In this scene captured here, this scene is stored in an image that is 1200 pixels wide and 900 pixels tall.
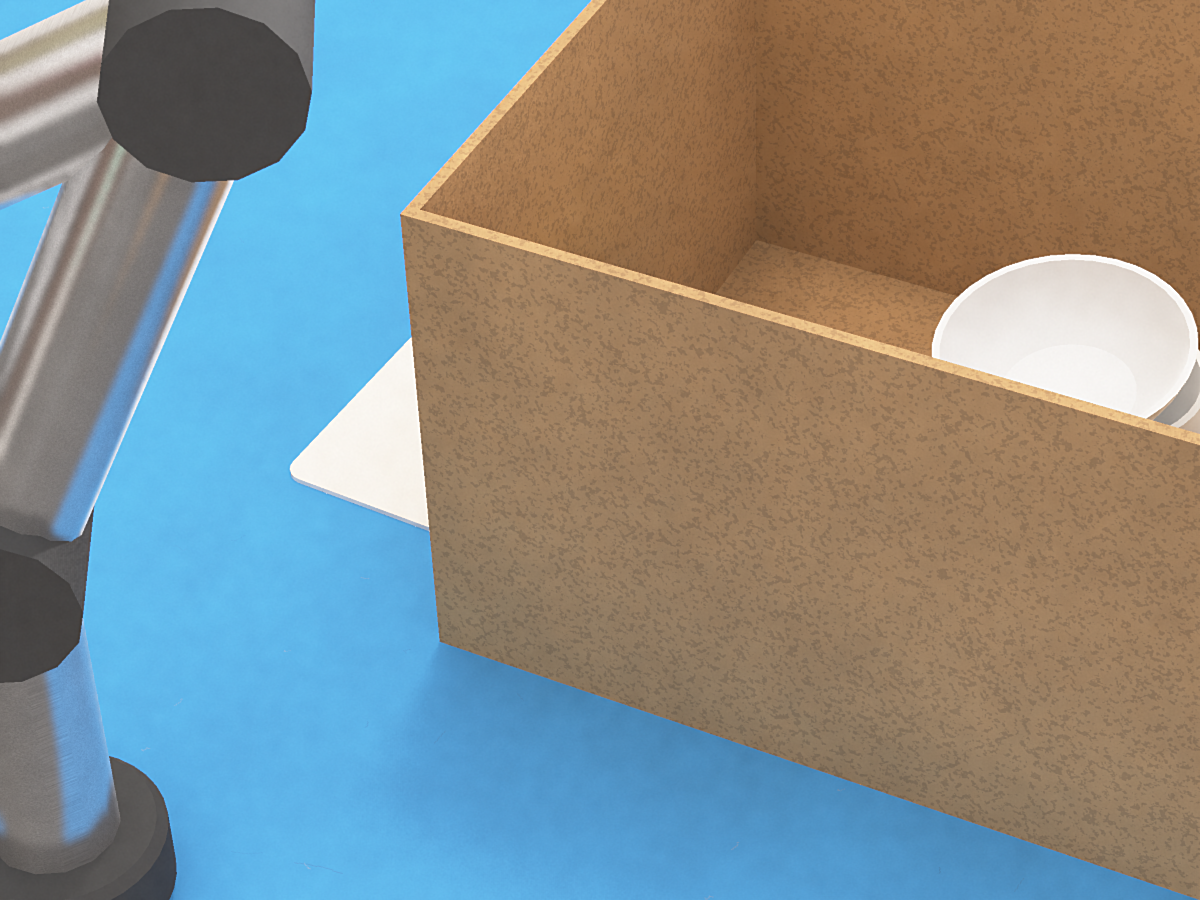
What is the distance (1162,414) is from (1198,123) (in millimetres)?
131

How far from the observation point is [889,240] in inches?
61.30

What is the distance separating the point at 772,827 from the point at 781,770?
30 millimetres

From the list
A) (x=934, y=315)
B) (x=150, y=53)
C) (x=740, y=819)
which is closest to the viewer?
(x=150, y=53)

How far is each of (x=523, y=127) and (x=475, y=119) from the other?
0.360 m

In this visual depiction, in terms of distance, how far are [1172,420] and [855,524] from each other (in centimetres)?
20.5

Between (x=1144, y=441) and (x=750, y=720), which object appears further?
(x=750, y=720)

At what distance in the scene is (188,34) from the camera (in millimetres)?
1016

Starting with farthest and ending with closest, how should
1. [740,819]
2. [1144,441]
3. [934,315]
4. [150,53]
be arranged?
[934,315] → [740,819] → [1144,441] → [150,53]

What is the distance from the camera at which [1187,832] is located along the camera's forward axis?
126.6 centimetres

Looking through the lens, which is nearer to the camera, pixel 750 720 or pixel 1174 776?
pixel 1174 776

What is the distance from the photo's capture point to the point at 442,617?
1394mm

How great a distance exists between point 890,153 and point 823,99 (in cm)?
3.8

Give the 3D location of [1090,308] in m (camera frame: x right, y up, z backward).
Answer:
(0.193, 0.056, -1.348)

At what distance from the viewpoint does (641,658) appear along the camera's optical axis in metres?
1.351

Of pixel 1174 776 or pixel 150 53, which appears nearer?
pixel 150 53

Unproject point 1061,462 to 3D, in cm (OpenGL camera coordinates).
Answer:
(15.9, -0.4, -118.2)

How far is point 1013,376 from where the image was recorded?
4.403 ft

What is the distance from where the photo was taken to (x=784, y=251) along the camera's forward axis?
1588 mm

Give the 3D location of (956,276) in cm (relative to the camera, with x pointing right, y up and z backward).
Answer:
(16.2, 7.9, -155.2)

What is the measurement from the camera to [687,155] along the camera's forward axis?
1.487m

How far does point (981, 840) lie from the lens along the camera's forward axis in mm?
1312

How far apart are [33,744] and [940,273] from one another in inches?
20.52
